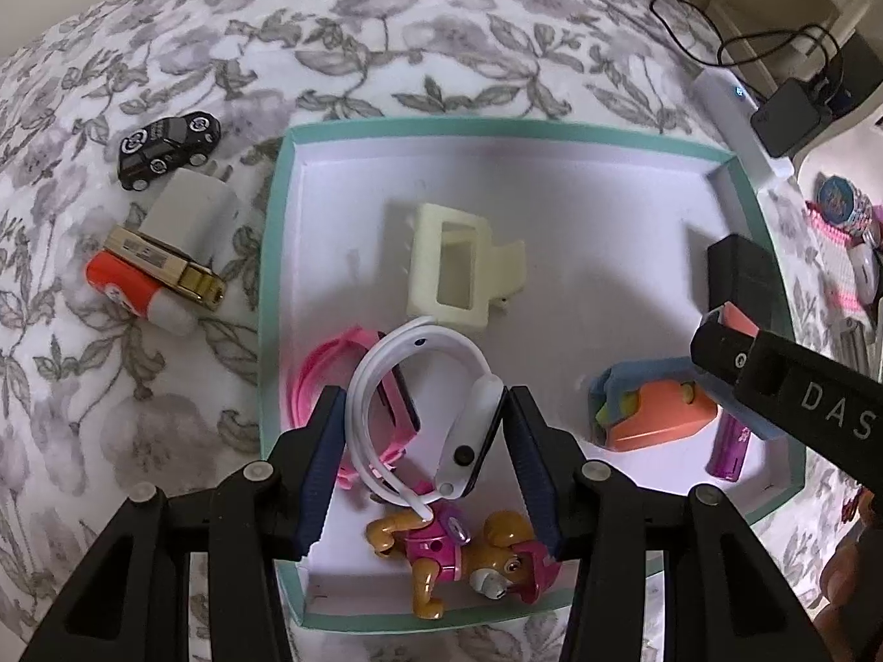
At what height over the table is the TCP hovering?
The tips are 1.8 inches up.
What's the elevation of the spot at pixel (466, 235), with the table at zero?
Its height is 1.1 inches.
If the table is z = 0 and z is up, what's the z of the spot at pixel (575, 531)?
Its height is 4.3 inches.
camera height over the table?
The camera is at 7.1 inches.
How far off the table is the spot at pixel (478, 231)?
It's 1.1 inches up.
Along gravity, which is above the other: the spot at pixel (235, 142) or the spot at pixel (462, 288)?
It's the spot at pixel (462, 288).
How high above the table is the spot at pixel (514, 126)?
Its height is 1.0 inches.
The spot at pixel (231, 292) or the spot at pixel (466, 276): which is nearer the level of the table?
It's the spot at pixel (231, 292).
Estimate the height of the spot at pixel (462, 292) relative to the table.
Its height is 1.0 inches.
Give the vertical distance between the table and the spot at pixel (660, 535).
It's 4.4 inches up.
